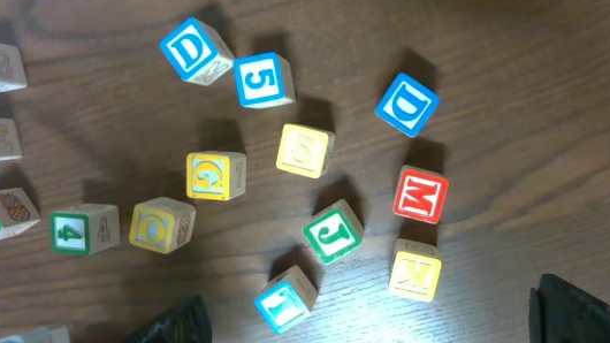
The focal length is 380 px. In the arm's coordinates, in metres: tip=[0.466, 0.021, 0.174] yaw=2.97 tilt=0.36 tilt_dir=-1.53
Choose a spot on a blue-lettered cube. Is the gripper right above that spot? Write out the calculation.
Blue-lettered cube: at (409, 101)
Spot straight below the gripper: (381, 209)
Gap right in the picture ≈ 0.017 m
Gap up in the picture ≈ 0.073 m
Picture right, in the arm's axes = (cos(yaw), sin(yaw)) = (cos(2.97), sin(2.97)) = (-0.985, 0.171)
Picture up, in the arm's axes = (-sin(yaw), cos(yaw)) = (-0.171, -0.985)
Move = gap right × picture right + gap up × picture up = 0.017 × (-0.985, 0.171) + 0.073 × (-0.171, -0.985) = (-0.029, -0.069) m
New position = tip + move = (0.466, 0.021) + (-0.029, -0.069) = (0.437, -0.048) m
Distance to move = √((-0.029)² + (-0.069)²) = 0.075 m
Lined up (within 0.02 m)? 0.075 ≥ 0.02, so no
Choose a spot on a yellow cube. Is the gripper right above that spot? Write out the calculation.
Yellow cube: at (307, 143)
Spot straight below the gripper: (381, 209)
Gap right in the picture ≈ -0.048 m
Gap up in the picture ≈ 0.047 m
Picture right, in the arm's axes = (cos(yaw), sin(yaw)) = (cos(2.97), sin(2.97)) = (-0.985, 0.171)
Picture up, in the arm's axes = (-sin(yaw), cos(yaw)) = (-0.171, -0.985)
Move = gap right × picture right + gap up × picture up = -0.048 × (-0.985, 0.171) + 0.047 × (-0.171, -0.985) = (0.039, -0.055) m
New position = tip + move = (0.466, 0.021) + (0.039, -0.055) = (0.505, -0.034) m
Distance to move = √(0.039² + (-0.055)²) = 0.067 m
Lined up (within 0.02 m)? 0.067 ≥ 0.02, so no
